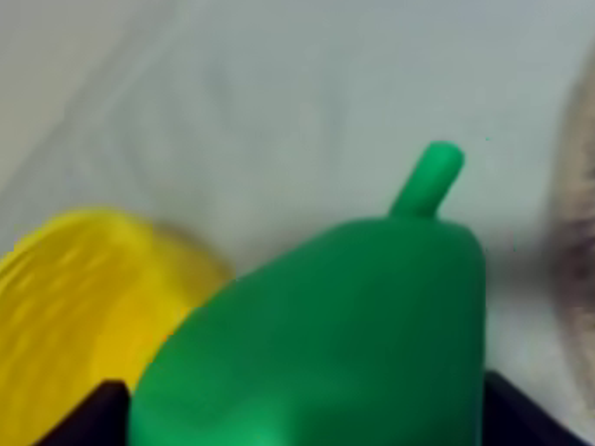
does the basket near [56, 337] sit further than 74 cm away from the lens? No
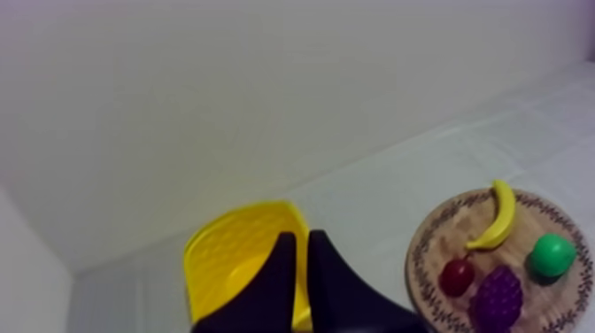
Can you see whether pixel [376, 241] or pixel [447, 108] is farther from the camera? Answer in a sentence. Pixel [447, 108] is more distant.
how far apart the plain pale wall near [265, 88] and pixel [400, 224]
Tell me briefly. Roughly 34.7 cm.
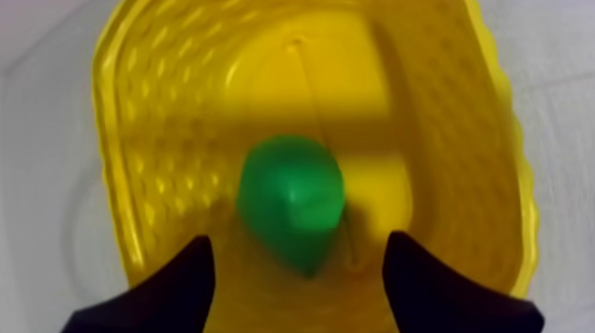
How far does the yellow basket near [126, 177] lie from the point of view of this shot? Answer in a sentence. The yellow basket near [126, 177] sits about 18.2 cm away.
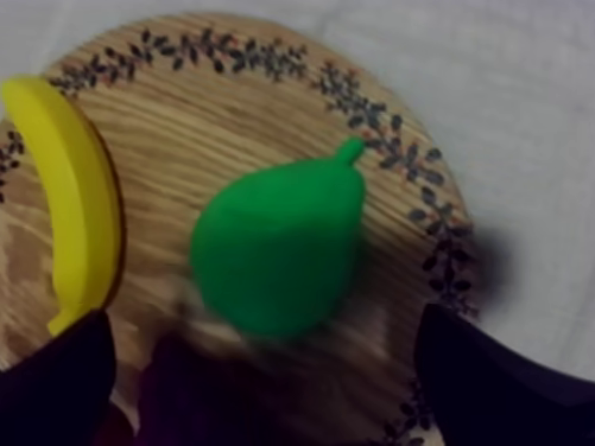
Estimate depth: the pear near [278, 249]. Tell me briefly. About 18.3 cm from the camera.
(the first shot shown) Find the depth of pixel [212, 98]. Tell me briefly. Looks like 42.0 cm.
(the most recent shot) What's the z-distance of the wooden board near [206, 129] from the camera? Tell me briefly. Somewhere near 24.1 cm.
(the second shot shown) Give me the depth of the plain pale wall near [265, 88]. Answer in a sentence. That's 60.7 cm.
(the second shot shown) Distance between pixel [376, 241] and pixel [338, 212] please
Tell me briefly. Somewhere around 10.4 cm.
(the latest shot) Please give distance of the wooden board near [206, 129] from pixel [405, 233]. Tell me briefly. 11.8 cm
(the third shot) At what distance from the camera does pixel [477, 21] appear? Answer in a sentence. Its depth is about 12.7 cm.
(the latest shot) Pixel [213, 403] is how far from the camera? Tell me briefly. Somewhere near 20.7 cm.
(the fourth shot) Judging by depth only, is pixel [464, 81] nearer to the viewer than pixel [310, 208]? No
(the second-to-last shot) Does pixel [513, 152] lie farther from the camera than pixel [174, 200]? No
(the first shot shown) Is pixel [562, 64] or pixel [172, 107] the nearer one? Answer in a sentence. It looks like pixel [562, 64] is nearer.
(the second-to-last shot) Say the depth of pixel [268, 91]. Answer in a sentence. Pixel [268, 91] sits about 26.5 cm away.
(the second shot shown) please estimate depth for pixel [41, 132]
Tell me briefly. Close to 50.1 cm.
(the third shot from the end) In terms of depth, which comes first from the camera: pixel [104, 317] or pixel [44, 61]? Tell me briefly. Should be pixel [44, 61].
